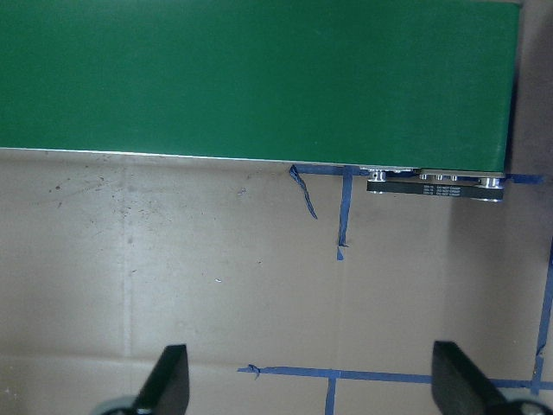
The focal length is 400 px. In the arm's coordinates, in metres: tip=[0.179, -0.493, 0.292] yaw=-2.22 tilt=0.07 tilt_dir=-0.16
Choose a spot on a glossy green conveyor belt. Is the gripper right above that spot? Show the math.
Glossy green conveyor belt: pixel (394, 82)
Spot straight below the gripper: (298, 243)
Gap right in the picture ≈ 0.090 m
Gap up in the picture ≈ 0.159 m
Picture right, in the arm's axes = (cos(yaw), sin(yaw)) = (cos(-2.22), sin(-2.22)) = (-0.605, -0.797)
Picture up, in the arm's axes = (-sin(yaw), cos(yaw)) = (0.797, -0.605)
Move = gap right × picture right + gap up × picture up = 0.090 × (-0.605, -0.797) + 0.159 × (0.797, -0.605) = (0.072, -0.168) m
Target = tip + move = (0.179, -0.493) + (0.072, -0.168) = (0.251, -0.661) m
Length of the move = √(0.072² + (-0.168)²) = 0.183 m
Lined up (within 0.02 m)? 0.183 ≥ 0.02, so no
